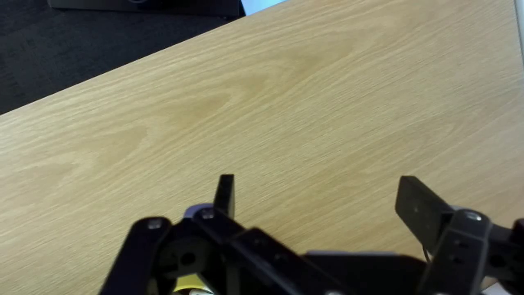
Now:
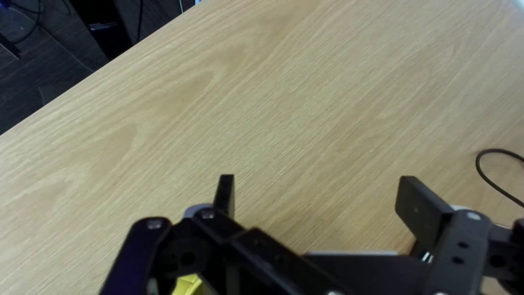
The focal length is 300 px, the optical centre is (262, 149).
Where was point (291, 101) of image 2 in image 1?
[292, 140]
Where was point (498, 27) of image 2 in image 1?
[503, 116]
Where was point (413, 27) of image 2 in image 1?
[428, 97]
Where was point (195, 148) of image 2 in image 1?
[194, 161]
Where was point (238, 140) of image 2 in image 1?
[234, 163]
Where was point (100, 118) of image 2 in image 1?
[116, 114]
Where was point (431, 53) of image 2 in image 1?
[433, 126]
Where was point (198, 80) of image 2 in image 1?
[214, 99]
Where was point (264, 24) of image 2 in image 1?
[293, 59]
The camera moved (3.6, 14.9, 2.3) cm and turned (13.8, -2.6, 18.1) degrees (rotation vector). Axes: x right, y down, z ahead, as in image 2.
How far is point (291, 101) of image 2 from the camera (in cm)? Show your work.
Match in image 1: (292, 140)
Lens distortion: small
Corrected for the turn = (292, 140) rotated by (-13.8, 2.6, -18.1) degrees = (313, 201)
Shift in y = 201 - 101 = 100 px
Pixels from centre = 201 - 149 = 52 px
Depth = (focal length * move down - pixels from centre * move ahead) / shift = (300 * 14.9 - 52 * 2.3) / 100 = (4470 - 119.6) / 100 = 4350.4 / 100 = 43.5 cm
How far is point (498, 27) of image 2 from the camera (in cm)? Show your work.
Match in image 1: (503, 116)
Lens distortion: small
Corrected for the turn = (503, 116) rotated by (-13.8, 2.6, -18.1) degrees = (507, 111)
Shift in y = 111 - 27 = 84 px
Pixels from centre = 111 - 149 = -38 px
Depth = (focal length * move down - pixels from centre * move ahead) / shift = (300 * 14.9 - (-38) * 2.3) / 84 = (4470 - (-87.4)) / 84 = 4557.4 / 84 = 54.3 cm
